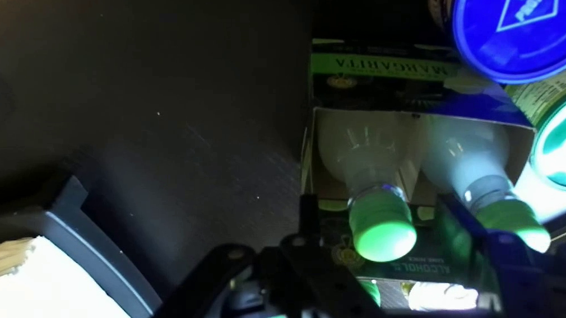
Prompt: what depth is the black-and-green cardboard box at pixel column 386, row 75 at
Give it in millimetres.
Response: 234mm

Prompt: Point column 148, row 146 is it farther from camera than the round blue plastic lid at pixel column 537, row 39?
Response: Yes

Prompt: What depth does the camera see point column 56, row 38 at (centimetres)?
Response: 30.3cm

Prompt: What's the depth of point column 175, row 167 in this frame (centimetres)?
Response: 36.2cm

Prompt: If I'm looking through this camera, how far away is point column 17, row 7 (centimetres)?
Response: 29.1cm

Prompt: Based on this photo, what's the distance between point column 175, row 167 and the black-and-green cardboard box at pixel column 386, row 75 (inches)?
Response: 8.1in

